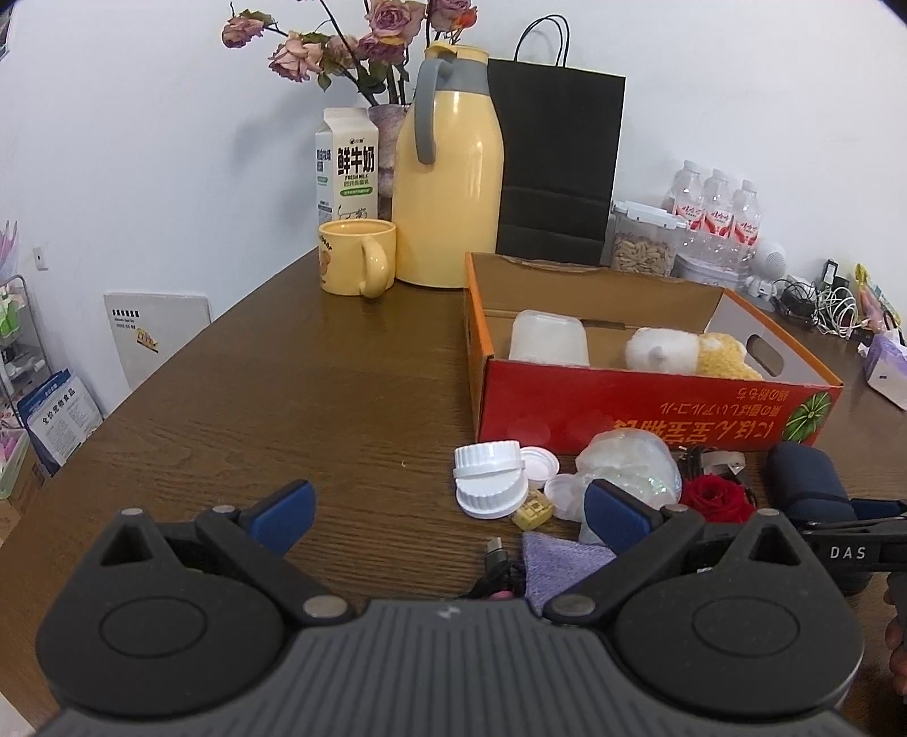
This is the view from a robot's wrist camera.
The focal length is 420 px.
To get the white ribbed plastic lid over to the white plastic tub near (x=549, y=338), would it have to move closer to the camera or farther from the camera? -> farther
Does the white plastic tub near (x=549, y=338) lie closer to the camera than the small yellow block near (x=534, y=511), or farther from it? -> farther
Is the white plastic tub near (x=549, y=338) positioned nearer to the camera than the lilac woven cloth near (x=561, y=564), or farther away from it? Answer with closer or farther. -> farther
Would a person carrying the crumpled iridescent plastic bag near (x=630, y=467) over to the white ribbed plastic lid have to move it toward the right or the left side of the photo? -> left
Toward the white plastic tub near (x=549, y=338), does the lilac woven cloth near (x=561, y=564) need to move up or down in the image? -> up
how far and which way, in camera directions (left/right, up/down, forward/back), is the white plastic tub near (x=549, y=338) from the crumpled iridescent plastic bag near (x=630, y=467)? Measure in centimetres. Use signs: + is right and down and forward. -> (-0.9, -7.6, 14.3)
